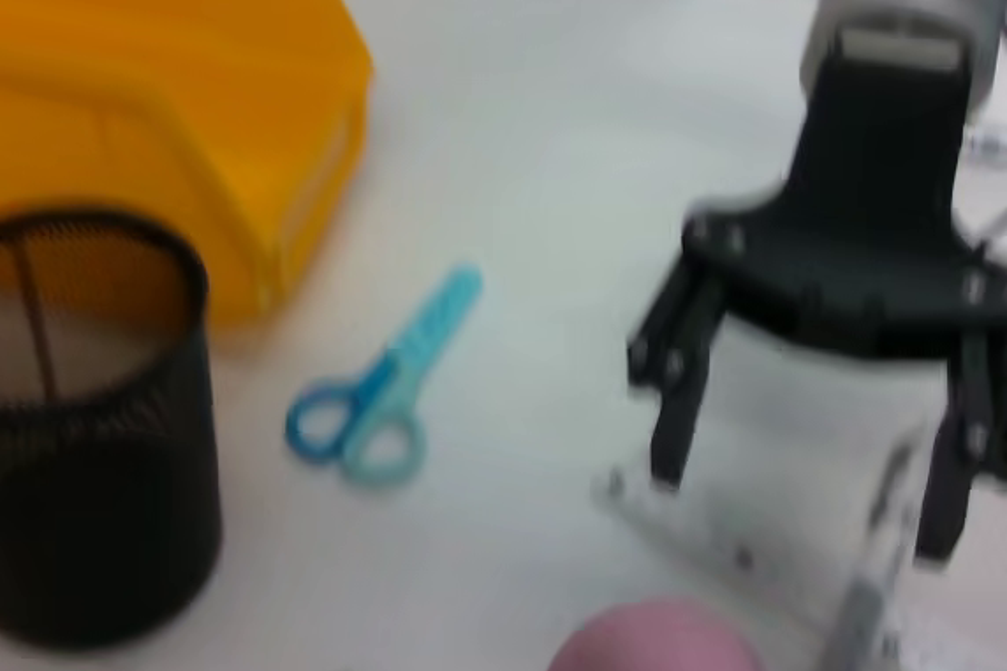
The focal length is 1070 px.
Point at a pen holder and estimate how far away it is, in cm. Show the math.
Position in the image: (46, 335)
Edge pixels: (39, 214), (65, 646)
Apparent size = √((65 − 39)² + (646 − 214)²) = 433 px
Actual size ≈ 12.8 cm
Depth = focal length × actual size / apparent size = 1070 × 12.8 / 433 = 31.6 cm
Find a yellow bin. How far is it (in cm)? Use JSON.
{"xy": [97, 43], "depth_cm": 49.8}
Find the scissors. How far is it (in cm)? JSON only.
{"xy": [379, 404], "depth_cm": 40.3}
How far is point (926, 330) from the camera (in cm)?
28.4
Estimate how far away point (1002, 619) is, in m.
0.36
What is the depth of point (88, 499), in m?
0.29
